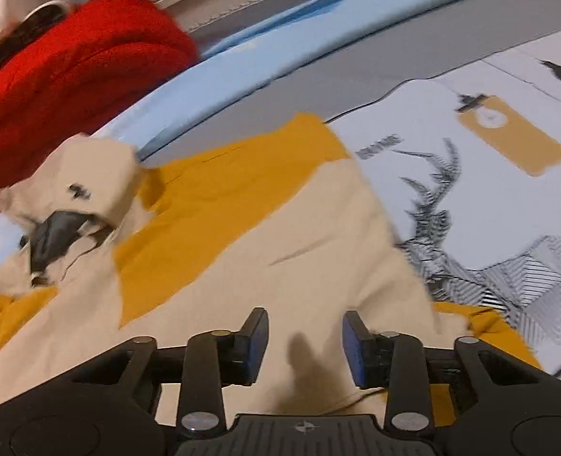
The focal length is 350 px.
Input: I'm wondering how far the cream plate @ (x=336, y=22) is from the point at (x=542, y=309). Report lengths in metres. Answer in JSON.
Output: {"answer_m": null}
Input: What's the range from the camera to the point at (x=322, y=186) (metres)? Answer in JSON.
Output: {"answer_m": 0.259}
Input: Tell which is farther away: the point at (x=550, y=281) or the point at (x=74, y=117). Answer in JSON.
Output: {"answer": "point at (x=74, y=117)"}
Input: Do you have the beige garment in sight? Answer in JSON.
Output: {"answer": true}
